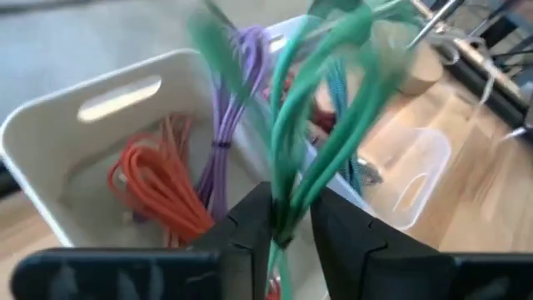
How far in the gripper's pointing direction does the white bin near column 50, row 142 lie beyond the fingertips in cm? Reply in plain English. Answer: Projected onto the approach axis, the distance from the fingertips to the white bin near column 50, row 142 comes to 5.9 cm.
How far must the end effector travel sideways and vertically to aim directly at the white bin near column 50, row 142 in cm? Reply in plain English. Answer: Lining the jaws up with the white bin near column 50, row 142 requires a translation of 14.4 cm to the left and 0.5 cm up.
